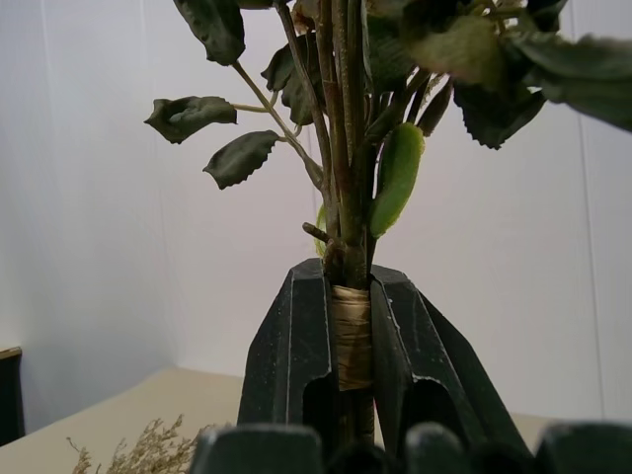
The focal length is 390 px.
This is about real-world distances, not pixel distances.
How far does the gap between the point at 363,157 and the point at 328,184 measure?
1.1cm

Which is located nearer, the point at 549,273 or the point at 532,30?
the point at 532,30

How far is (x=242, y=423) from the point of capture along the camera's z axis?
0.058 m

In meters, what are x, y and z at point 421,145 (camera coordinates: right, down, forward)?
(0.025, -0.021, 0.090)

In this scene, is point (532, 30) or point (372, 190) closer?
point (532, 30)

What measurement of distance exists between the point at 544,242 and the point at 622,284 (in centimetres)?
9.8

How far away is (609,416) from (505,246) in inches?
9.55

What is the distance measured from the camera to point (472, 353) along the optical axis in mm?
68

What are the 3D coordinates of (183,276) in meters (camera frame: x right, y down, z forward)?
(-0.269, 0.089, 0.823)

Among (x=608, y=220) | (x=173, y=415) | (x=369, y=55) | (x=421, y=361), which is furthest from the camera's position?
(x=173, y=415)

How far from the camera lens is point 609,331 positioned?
47.9 centimetres

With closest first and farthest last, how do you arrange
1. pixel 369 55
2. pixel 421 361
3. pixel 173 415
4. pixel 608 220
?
pixel 421 361 < pixel 369 55 < pixel 608 220 < pixel 173 415

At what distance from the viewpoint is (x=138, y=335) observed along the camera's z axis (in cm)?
89.0

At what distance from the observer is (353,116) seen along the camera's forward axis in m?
0.088

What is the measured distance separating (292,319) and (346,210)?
31 mm

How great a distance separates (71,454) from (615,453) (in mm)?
675

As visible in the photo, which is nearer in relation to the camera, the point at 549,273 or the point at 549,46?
the point at 549,46

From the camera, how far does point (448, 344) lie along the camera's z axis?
0.068 metres

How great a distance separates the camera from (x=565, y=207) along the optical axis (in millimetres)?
498

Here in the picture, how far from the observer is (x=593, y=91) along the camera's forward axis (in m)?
0.064

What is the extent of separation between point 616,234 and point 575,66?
0.528 meters

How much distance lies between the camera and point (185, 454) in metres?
0.504

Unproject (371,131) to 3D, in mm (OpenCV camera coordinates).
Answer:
(14, -23, 89)
